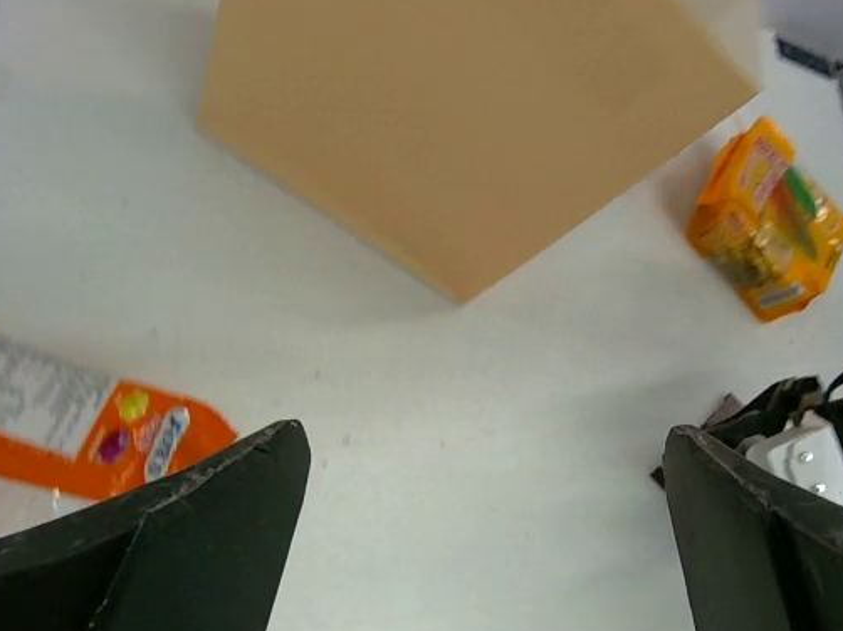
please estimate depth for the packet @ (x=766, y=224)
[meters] That's 0.586m.
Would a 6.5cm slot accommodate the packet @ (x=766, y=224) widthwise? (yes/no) No.
